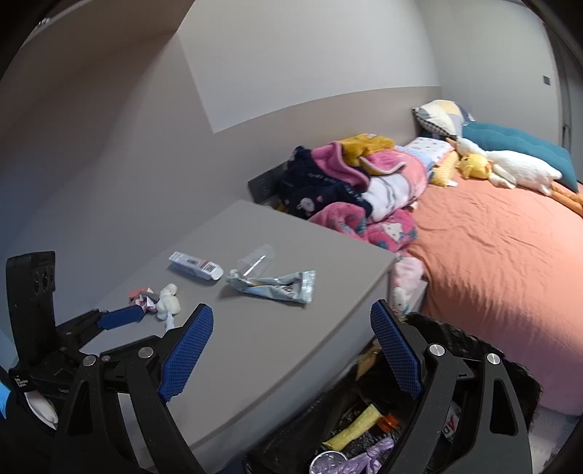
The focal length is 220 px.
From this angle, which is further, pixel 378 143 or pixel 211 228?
pixel 378 143

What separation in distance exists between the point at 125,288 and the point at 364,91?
48.42 inches

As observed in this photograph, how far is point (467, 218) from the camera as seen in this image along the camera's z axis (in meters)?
0.693

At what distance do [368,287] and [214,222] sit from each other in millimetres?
453

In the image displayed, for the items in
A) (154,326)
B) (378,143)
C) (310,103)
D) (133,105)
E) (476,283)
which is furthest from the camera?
(378,143)

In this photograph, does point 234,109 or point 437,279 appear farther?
point 437,279

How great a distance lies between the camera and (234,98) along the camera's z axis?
0.527 m

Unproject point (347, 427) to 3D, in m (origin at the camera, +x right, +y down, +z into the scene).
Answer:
(0.116, 0.378, 0.340)

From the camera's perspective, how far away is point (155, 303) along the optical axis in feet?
1.180

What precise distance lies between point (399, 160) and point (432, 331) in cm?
64.1

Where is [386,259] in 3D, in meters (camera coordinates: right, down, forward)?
(0.142, 0.020, 0.317)

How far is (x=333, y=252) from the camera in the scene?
360mm

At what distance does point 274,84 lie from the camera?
0.582 m

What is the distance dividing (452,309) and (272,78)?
0.937 m

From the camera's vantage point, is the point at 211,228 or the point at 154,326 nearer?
the point at 154,326

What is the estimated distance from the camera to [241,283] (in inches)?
12.96

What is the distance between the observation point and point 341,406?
0.302 m

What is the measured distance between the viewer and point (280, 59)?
1.826 feet

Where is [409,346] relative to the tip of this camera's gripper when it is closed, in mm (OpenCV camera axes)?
(47, 5, -54)

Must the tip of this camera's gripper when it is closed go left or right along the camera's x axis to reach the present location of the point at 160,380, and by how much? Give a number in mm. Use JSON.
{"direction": "left", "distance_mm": 51}

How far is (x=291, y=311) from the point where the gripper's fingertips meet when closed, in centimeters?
17.2

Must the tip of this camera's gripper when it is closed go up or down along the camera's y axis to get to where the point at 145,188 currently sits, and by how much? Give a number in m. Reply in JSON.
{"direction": "up", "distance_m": 0.181}

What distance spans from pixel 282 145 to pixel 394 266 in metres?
0.549

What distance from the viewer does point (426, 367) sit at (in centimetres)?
6.8

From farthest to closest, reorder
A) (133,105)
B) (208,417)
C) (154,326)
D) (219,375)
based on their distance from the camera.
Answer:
(133,105) → (154,326) → (219,375) → (208,417)

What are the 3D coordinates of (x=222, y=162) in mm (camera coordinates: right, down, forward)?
(-198, -235, 581)

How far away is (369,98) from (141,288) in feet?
3.943
